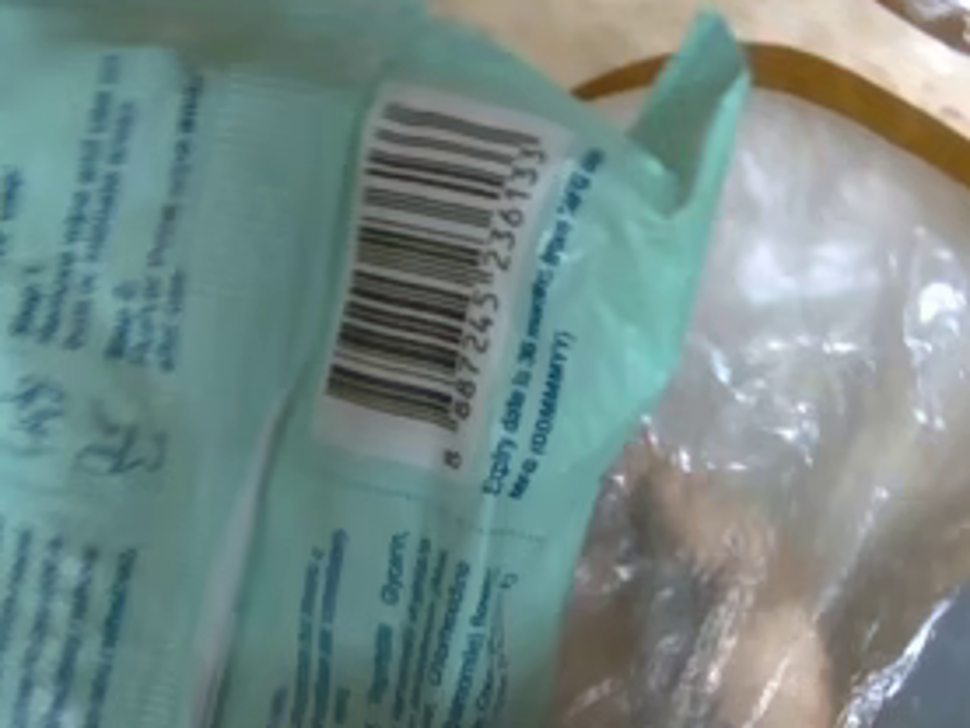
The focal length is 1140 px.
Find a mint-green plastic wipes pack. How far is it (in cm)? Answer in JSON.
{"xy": [264, 278], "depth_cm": 9.1}
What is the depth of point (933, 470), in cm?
11.7
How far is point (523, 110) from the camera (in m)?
0.088
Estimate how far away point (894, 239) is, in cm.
11.7
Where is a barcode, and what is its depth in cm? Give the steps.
Pixel: (456, 159)
Opposite edges: (377, 454), (472, 102)
Size in pixels = sqrt((472 - 377)**2 + (454 - 102)**2) = 365 px
True size ~ 2.8 cm
Depth = focal length * true size / size in pixels = 1140 * 2.8 / 365 = 8.7 cm
